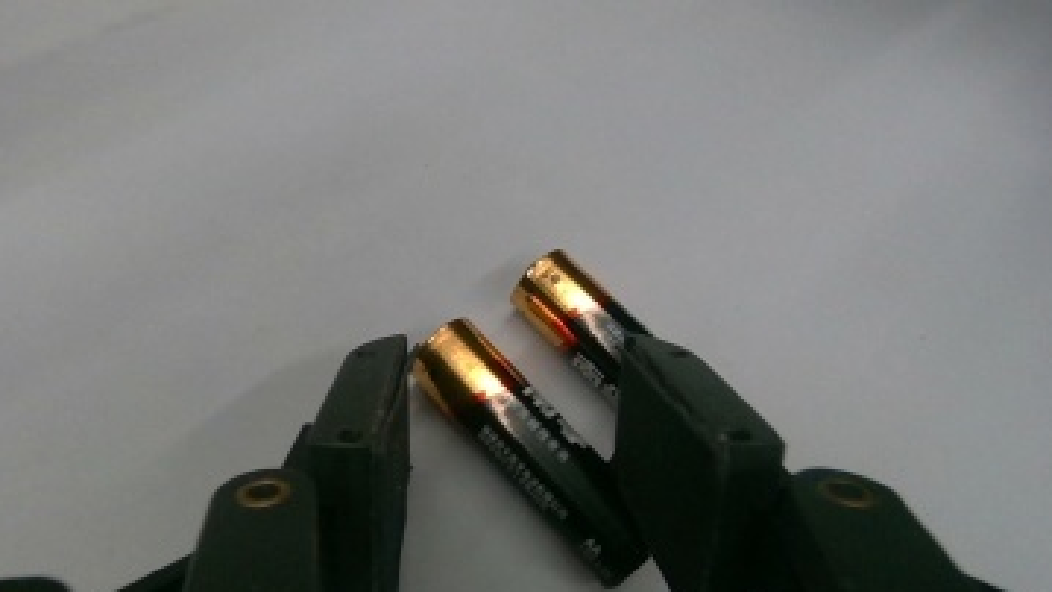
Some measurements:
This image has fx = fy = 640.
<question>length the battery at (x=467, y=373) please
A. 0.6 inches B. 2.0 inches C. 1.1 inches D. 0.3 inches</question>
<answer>B. 2.0 inches</answer>
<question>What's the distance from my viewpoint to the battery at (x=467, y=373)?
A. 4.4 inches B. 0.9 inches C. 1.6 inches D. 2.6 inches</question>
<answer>A. 4.4 inches</answer>
